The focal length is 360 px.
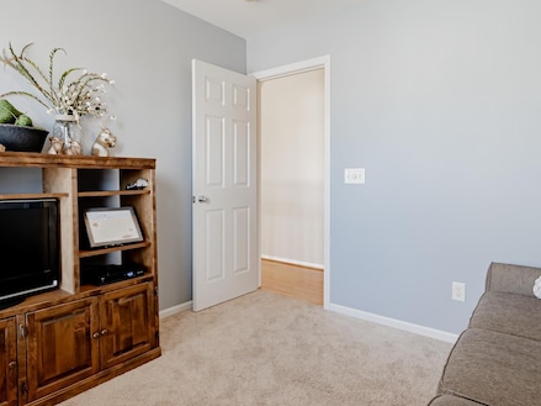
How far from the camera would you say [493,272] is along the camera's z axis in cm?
217

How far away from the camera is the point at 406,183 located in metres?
2.72

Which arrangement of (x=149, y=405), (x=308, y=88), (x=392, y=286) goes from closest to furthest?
(x=149, y=405) < (x=392, y=286) < (x=308, y=88)

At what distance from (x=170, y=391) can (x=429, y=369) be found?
4.86 ft

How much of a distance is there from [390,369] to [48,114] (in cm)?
257

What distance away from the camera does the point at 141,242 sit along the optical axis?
2.24 metres

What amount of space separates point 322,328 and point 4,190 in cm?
228

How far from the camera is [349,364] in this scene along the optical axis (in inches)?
88.6

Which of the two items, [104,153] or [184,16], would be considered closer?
[104,153]

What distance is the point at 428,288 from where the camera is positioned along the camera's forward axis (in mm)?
2680

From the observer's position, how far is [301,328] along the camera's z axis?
2764 mm

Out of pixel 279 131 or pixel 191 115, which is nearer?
pixel 191 115

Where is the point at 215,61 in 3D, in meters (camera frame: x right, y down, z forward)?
(-0.51, -1.31, 3.26)

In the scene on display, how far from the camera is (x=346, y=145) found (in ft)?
9.80

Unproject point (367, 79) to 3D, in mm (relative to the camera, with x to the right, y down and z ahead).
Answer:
(757, -969, 2848)

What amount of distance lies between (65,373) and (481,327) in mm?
1993

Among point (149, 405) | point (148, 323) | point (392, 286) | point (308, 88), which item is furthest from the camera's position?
point (308, 88)

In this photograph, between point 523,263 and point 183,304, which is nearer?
point 523,263

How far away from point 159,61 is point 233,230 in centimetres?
158

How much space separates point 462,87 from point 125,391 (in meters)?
2.76

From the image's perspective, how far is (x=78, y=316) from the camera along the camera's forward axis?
1.88 m

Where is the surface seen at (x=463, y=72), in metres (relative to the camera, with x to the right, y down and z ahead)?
(1.29, -0.88, 2.46)

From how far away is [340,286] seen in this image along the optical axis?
3.09 meters
